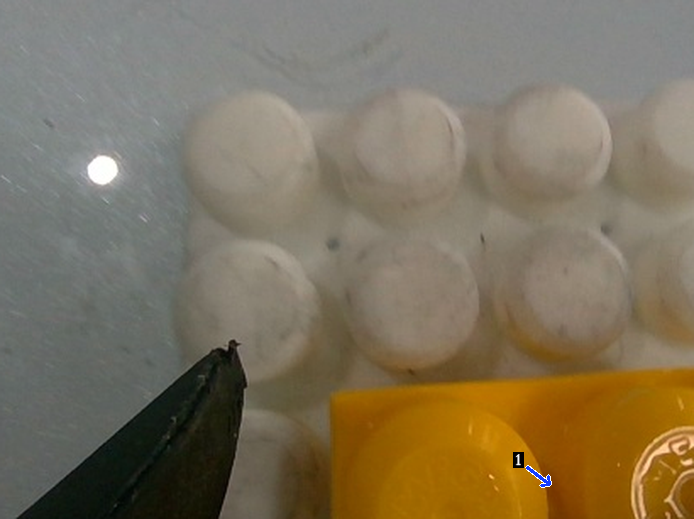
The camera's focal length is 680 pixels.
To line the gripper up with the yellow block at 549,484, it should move 0.7 cm right and 1.7 cm down.
